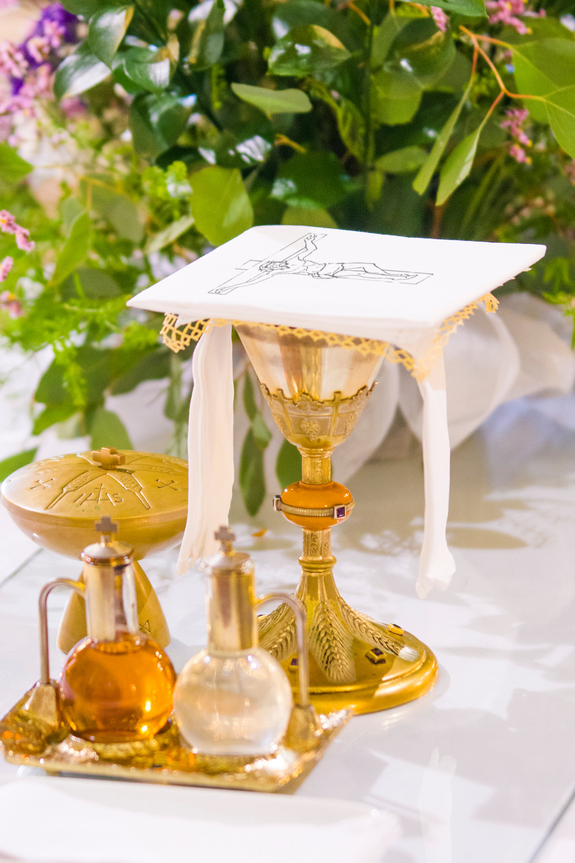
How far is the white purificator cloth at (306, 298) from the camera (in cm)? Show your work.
Edges: (130, 303), (494, 303)
True span ≈ 18.8 cm
Span in pixels = 494 − 130 = 364 px
Focal length ≈ 2380 px
Distance from the camera = focal length × true span ÷ span in pixels = 2380 × 18.8 ÷ 364 = 122.9 cm
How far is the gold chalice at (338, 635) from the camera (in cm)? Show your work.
Edges: (289, 333), (357, 714)
True span ≈ 20.9 cm
Span in pixels = √((357 − 289)² + (714 − 333)²) = 387 px
Distance from the camera = focal length × true span ÷ span in pixels = 2380 × 20.9 ÷ 387 = 128.5 cm
